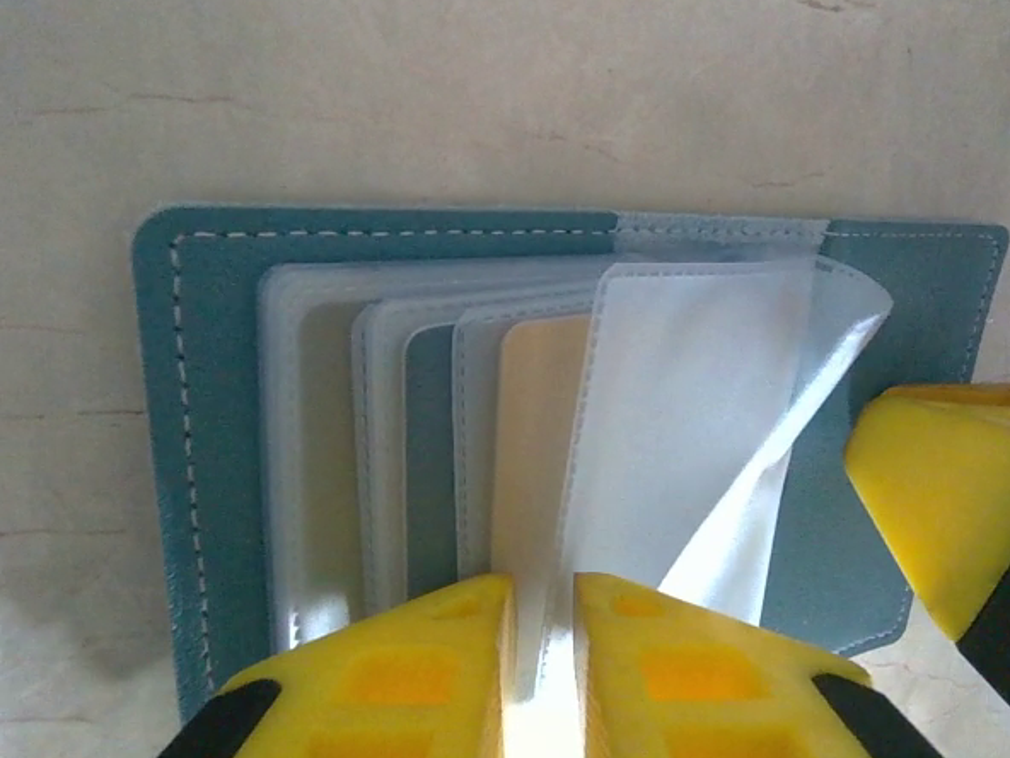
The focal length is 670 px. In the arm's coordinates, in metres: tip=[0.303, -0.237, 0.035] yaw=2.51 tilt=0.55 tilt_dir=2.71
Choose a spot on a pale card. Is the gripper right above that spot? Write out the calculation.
Pale card: at (539, 439)
Where the gripper would land: (515, 579)
Offset right in the image ≈ 0.005 m
Offset up in the image ≈ 0.022 m
Image right, in the arm's axes = (cos(yaw), sin(yaw)) = (cos(2.51), sin(2.51)) = (-0.807, 0.590)
Image up, in the arm's axes = (-sin(yaw), cos(yaw)) = (-0.590, -0.807)
Move = offset right × image right + offset up × image up = 0.005 × (-0.807, 0.590) + 0.022 × (-0.590, -0.807) = (-0.017, -0.015) m
New position = tip + move = (0.303, -0.237) + (-0.017, -0.015) = (0.286, -0.252) m
Length of the move = √((-0.017)² + (-0.015)²) = 0.023 m
Lined up (within 0.02 m)? 0.023 ≥ 0.02, so no
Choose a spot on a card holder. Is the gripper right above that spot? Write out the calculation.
Card holder: at (205, 454)
Where the gripper would land: (515, 579)
Offset right in the image ≈ -0.036 m
Offset up in the image ≈ 0.028 m
Image right, in the arm's axes = (cos(yaw), sin(yaw)) = (cos(2.51), sin(2.51)) = (-0.807, 0.590)
Image up, in the arm's axes = (-sin(yaw), cos(yaw)) = (-0.590, -0.807)
Move = offset right × image right + offset up × image up = -0.036 × (-0.807, 0.590) + 0.028 × (-0.590, -0.807) = (0.013, -0.044) m
New position = tip + move = (0.303, -0.237) + (0.013, -0.044) = (0.316, -0.281) m
Length of the move = √(0.013² + (-0.044)²) = 0.046 m
Lined up (within 0.02 m)? 0.046 ≥ 0.02, so no
